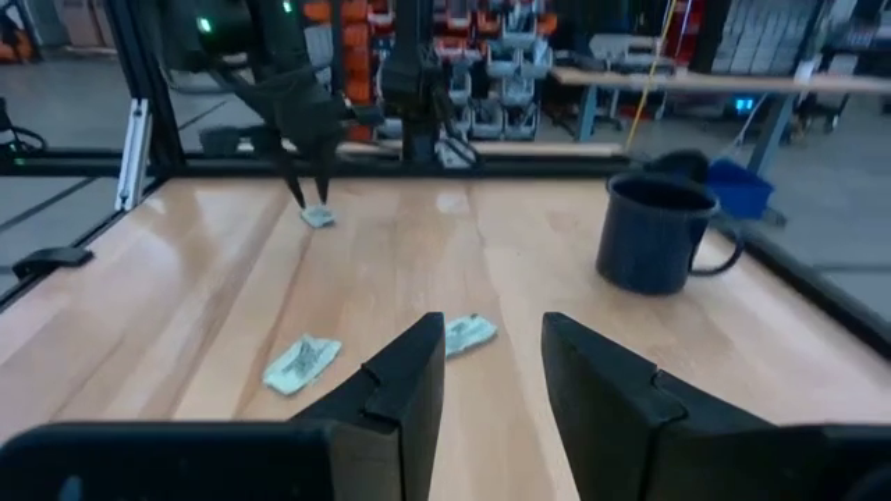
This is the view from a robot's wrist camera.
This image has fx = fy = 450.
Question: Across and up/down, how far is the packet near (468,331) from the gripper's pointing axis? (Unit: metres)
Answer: The gripper should go 0.005 m right and 0.134 m down.

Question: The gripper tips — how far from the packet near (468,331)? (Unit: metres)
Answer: The packet near (468,331) is 0.262 m away.

